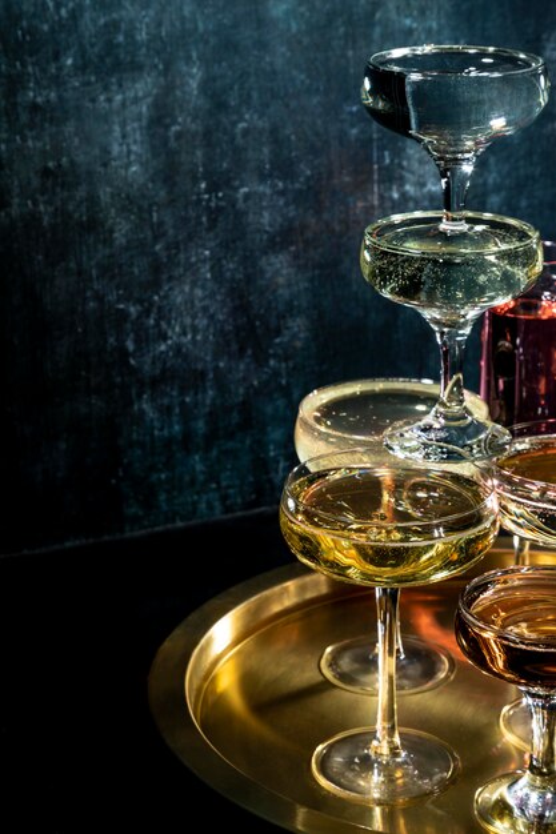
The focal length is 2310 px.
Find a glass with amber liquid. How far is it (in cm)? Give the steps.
Position in the image: (387, 557)
Endpoints: (379, 442), (384, 802)
Size in pixels = √((384 − 379)² + (802 − 442)²) = 360 px
True size ≈ 15.5 cm
Depth = focal length × true size / size in pixels = 2310 × 15.5 / 360 = 99.5 cm
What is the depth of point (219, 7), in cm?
140.0
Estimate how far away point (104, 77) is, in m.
1.384
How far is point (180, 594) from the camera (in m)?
1.269
